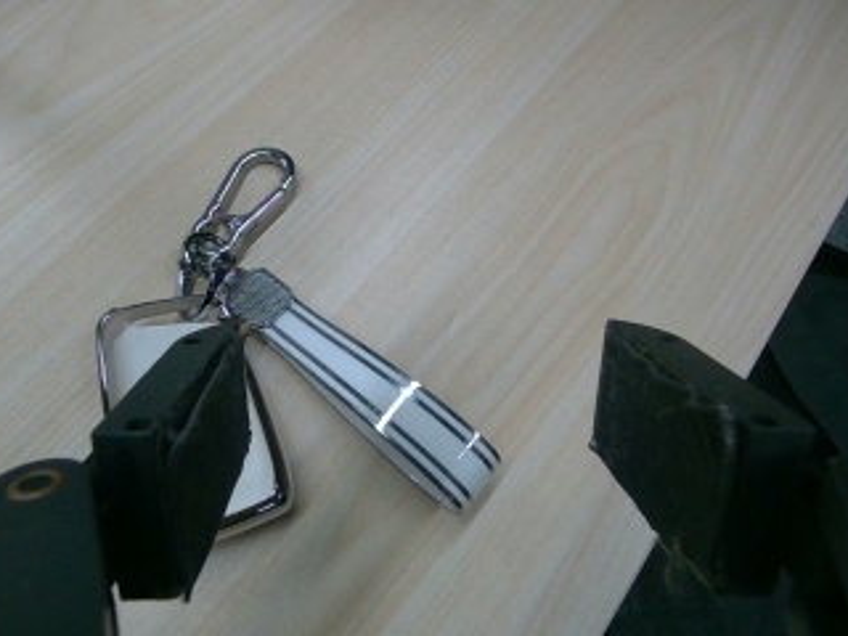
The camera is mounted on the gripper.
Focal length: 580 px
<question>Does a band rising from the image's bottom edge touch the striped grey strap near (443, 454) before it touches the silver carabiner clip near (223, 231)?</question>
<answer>yes</answer>
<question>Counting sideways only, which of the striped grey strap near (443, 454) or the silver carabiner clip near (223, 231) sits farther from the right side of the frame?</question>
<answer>the silver carabiner clip</answer>
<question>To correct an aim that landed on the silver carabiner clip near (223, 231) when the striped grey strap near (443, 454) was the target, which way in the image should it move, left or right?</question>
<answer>right</answer>
